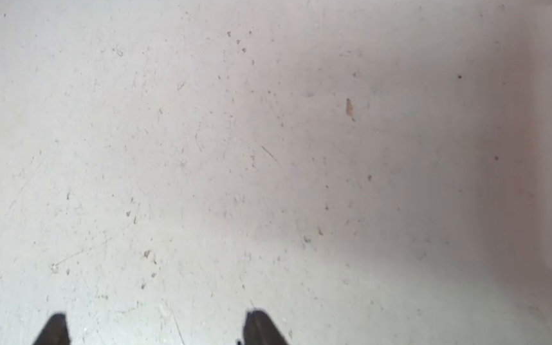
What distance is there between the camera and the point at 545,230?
0.19 m

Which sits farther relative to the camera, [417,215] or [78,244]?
[78,244]

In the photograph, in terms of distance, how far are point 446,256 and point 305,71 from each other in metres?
0.09

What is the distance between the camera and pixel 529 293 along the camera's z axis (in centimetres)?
19.1

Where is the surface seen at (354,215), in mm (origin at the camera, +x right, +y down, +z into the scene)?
(29, 15, 200)

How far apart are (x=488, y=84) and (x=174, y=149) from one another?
0.13m

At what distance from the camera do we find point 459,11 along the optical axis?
0.20 m

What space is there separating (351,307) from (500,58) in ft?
0.35

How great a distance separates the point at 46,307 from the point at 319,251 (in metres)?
0.14

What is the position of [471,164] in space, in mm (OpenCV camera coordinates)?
(70, -5, 195)

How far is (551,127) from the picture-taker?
0.19 m

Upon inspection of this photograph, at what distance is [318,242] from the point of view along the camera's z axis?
201mm

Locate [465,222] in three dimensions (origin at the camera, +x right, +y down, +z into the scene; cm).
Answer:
(6.7, 1.5, 19.4)

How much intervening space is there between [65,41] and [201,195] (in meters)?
0.12

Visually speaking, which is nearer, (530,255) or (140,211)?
(530,255)

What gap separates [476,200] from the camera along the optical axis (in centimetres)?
19.4

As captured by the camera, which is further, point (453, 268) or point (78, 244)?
point (78, 244)

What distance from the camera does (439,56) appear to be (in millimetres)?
198

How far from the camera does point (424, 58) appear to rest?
19.8cm

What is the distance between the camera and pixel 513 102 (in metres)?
0.19

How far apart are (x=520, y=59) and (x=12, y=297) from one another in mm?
259
